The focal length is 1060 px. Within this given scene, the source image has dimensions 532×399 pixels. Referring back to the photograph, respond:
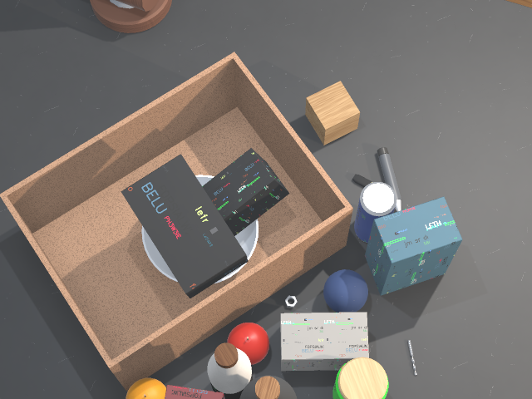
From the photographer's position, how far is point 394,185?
165.3 cm

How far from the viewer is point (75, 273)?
1.623 metres

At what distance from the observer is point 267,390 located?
49.59 inches

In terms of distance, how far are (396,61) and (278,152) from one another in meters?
0.272

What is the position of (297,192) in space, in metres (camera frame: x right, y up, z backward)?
(0.049, 0.011, -1.666)

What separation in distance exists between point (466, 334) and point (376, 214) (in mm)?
242

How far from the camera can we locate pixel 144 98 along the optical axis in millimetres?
1730

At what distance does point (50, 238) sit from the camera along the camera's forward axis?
164.4 cm

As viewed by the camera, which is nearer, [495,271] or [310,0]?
[495,271]

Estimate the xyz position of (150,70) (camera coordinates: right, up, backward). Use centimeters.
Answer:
(-19.1, 21.4, -174.8)

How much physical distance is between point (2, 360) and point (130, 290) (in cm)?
21.7

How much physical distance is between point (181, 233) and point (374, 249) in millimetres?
290

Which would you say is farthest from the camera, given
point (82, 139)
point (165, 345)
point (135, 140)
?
point (82, 139)

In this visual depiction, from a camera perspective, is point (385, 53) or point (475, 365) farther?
point (385, 53)

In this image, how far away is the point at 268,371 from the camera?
157.0cm

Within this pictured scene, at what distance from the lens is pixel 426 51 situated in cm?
175.4

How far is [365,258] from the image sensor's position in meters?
1.630
